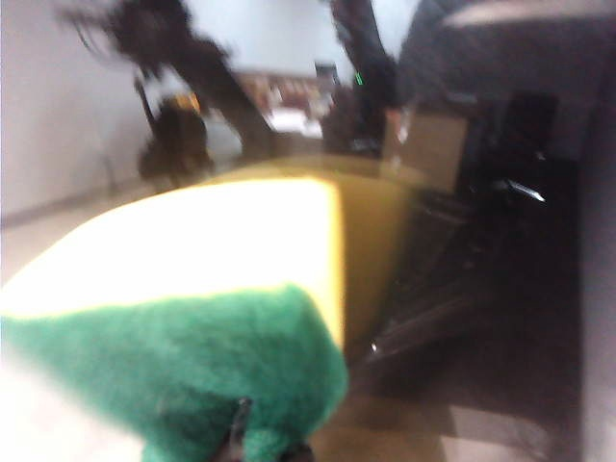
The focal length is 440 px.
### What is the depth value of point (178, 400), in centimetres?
7 cm

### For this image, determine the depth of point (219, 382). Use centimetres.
7 cm

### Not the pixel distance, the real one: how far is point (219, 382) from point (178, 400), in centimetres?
1 cm

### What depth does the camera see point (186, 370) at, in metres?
0.07 m

